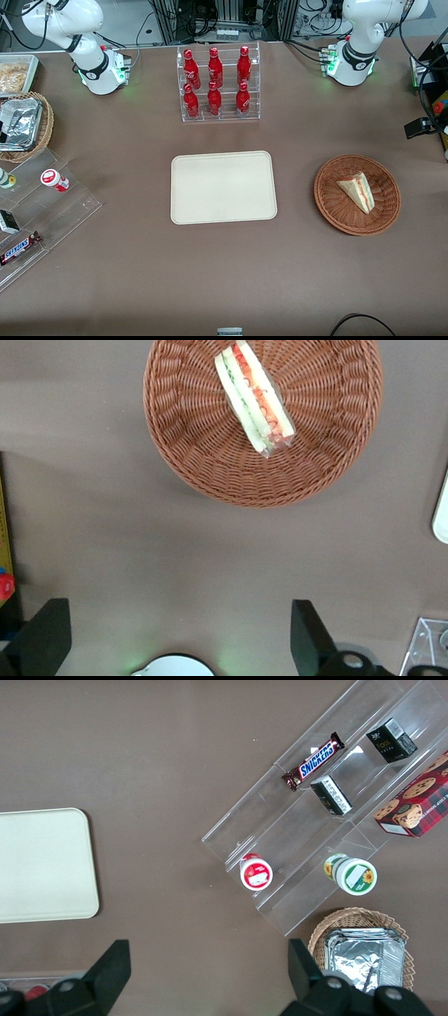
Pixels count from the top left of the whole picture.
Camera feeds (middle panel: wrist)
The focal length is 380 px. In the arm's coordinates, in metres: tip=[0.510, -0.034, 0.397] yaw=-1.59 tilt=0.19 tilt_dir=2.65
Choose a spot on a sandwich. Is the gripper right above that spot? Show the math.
Sandwich: at (255, 399)
Spot straight below the gripper: (225, 430)
Gap right in the image ≈ 0.036 m
Gap up in the image ≈ 0.053 m
Image right, in the arm's axes = (cos(yaw), sin(yaw)) = (cos(-1.59), sin(-1.59)) = (-0.019, -1.000)
Image up, in the arm's axes = (-sin(yaw), cos(yaw)) = (1.000, -0.019)
Move = gap right × image right + gap up × image up = 0.036 × (-0.019, -1.000) + 0.053 × (1.000, -0.019) = (0.052, -0.037) m
Target = tip + move = (0.510, -0.034) + (0.052, -0.037) = (0.562, -0.071) m
Length of the move = √(0.052² + (-0.037)²) = 0.064 m
Lined up (within 0.02 m)? 0.064 ≥ 0.02, so no
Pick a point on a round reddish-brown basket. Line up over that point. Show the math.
Round reddish-brown basket: at (191, 431)
Spot straight below the gripper: (225, 430)
Gap right in the image ≈ -0.049 m
Gap up in the image ≈ -0.002 m
Image right, in the arm's axes = (cos(yaw), sin(yaw)) = (cos(-1.59), sin(-1.59)) = (-0.019, -1.000)
Image up, in the arm's axes = (-sin(yaw), cos(yaw)) = (1.000, -0.019)
Move = gap right × image right + gap up × image up = -0.049 × (-0.019, -1.000) + (-0.002) × (1.000, -0.019) = (-0.001, 0.049) m
Target = tip + move = (0.510, -0.034) + (-0.001, 0.049) = (0.509, 0.015) m
Length of the move = √((-0.001)² + 0.049²) = 0.049 m
Lined up to begin with (within 0.02 m)? 0.049 ≥ 0.02, so no
